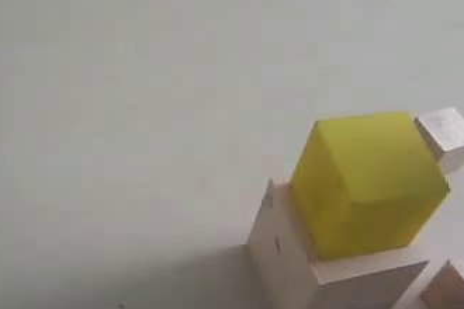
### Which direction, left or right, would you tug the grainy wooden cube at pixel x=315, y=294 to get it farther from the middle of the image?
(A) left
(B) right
(B)

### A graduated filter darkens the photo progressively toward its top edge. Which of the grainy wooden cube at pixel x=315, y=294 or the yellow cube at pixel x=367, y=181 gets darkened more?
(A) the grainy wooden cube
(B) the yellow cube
(B)

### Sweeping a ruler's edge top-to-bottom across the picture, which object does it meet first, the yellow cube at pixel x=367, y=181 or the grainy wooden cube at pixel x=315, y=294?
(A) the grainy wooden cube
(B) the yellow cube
(B)

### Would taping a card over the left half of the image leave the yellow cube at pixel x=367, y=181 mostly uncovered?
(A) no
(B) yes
(B)

